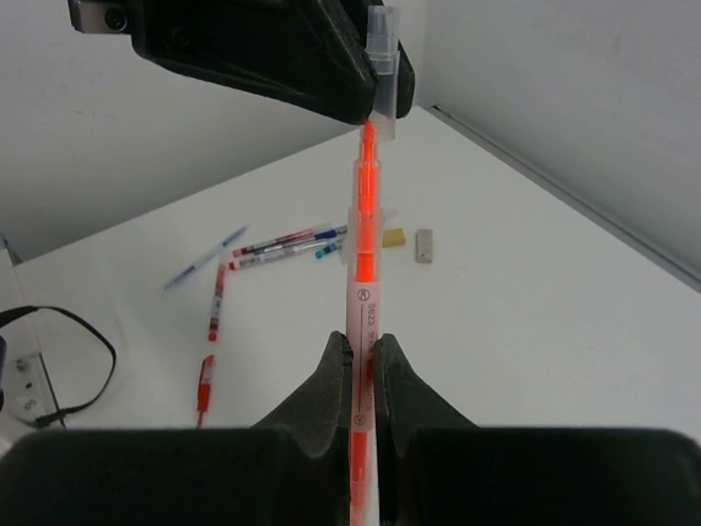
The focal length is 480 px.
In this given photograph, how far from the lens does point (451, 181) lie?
2.463ft

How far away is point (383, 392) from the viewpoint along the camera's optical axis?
9.5 centimetres

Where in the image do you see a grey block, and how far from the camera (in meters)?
(424,245), 0.646 meters

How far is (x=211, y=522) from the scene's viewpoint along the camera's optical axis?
0.100 ft

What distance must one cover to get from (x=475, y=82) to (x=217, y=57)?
0.808 m

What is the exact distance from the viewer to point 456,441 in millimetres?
34

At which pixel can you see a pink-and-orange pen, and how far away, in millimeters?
[362, 255], 130 millimeters

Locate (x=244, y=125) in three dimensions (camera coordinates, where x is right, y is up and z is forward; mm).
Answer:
(-178, 232, 828)

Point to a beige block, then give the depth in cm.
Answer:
(393, 236), 65.8 cm

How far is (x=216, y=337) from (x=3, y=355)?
8.04 inches

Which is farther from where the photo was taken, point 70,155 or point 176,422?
point 70,155

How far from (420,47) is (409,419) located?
98.2cm

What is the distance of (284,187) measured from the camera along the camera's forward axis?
29.38 inches

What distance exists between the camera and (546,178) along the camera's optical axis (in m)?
0.794

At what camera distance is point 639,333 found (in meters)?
0.553

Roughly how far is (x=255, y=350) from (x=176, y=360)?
0.088m

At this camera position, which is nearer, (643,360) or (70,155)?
(643,360)

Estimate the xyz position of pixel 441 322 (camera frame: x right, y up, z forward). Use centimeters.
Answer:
(10.8, -7.1, 57.0)

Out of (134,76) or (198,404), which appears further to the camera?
(134,76)

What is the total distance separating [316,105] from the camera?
0.136 meters
